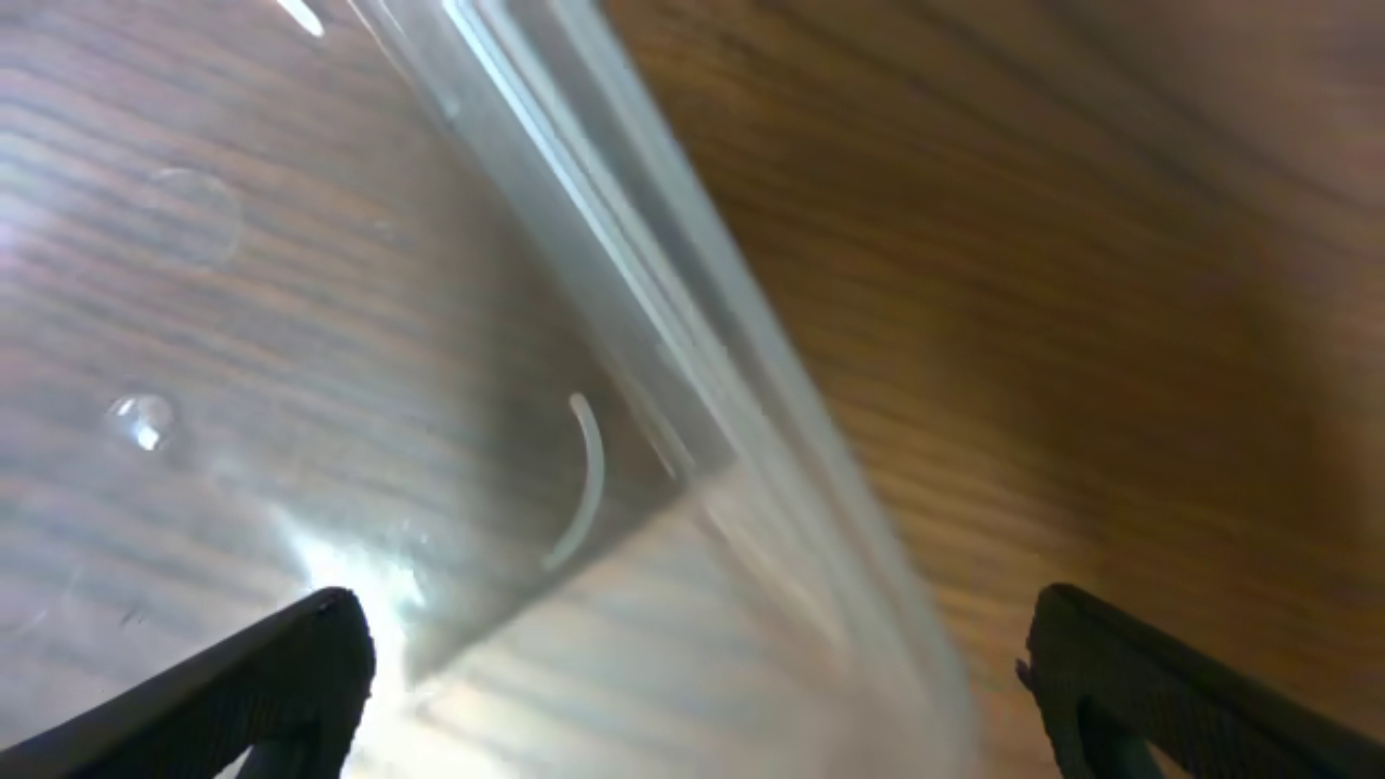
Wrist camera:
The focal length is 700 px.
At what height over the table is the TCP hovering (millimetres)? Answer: 65
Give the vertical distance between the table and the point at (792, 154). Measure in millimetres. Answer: 0
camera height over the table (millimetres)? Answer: 156
